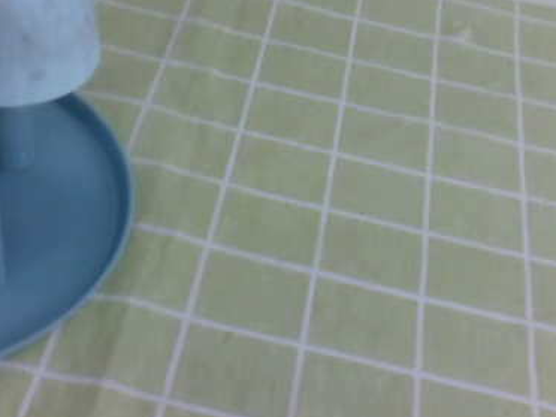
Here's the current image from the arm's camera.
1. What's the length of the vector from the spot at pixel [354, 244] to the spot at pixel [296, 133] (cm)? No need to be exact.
Looks like 8 cm.
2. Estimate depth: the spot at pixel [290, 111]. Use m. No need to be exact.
I'd say 0.47 m.
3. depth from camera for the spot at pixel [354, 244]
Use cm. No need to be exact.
I'd estimate 41 cm.
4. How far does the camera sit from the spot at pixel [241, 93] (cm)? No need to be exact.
That's 47 cm.
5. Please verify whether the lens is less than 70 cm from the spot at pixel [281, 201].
Yes.
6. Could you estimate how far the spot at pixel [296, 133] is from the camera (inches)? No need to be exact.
It's 18 in away.
